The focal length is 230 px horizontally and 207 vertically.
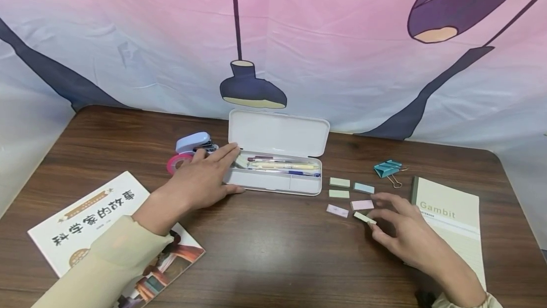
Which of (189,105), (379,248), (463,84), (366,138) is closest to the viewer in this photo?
(463,84)

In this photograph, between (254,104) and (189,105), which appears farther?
(189,105)

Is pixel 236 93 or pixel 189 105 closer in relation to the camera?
pixel 236 93

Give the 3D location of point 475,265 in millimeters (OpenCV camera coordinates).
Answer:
(374, 229, 398)

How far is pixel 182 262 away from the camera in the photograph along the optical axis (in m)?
0.381

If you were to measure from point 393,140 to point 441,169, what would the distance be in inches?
5.05

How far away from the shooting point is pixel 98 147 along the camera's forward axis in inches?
19.79

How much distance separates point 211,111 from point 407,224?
43.3cm

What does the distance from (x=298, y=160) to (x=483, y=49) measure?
343 millimetres

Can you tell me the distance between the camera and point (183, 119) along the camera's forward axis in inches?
21.77

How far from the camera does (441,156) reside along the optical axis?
530 millimetres

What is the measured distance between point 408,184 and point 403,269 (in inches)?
7.55

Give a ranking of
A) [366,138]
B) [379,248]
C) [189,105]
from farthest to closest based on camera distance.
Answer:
[366,138] > [189,105] > [379,248]

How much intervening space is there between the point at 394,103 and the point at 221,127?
363 millimetres

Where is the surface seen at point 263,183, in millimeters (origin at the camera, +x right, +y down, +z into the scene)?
(-18, 66, 463)

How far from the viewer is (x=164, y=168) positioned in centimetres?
47.4

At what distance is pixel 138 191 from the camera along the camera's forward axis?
44.1cm

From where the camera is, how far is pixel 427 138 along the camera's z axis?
0.519 meters

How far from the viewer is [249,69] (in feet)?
1.078

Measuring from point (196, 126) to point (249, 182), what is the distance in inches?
7.77

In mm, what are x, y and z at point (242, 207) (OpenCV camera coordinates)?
(-59, 114, 451)

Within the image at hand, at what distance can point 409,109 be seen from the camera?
1.357 feet

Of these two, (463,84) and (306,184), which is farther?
(306,184)
